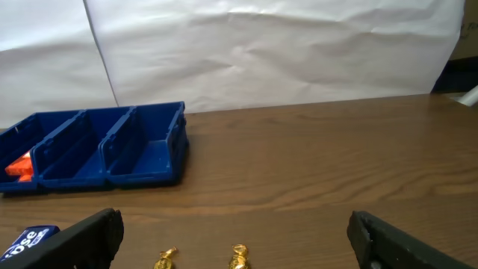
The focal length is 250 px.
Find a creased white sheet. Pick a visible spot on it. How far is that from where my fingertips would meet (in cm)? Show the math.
Where the fingertips would meet: at (238, 212), depth ≈ 9.9 cm
Creased white sheet: at (222, 54), depth ≈ 54.0 cm
Ahead = object depth - fingertip depth = 54.0 - 9.9 = 44.1 cm
Right of the fingertips ≈ -3.3 cm
Down from the fingertips ≈ -21.1 cm
Total distance = √(ahead² + right² + down²) = √(44.1² + (-3.3)² + (-21.1)²) = 49.0 cm
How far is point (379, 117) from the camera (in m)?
0.54
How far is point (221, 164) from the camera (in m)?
0.42
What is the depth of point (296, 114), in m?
0.58
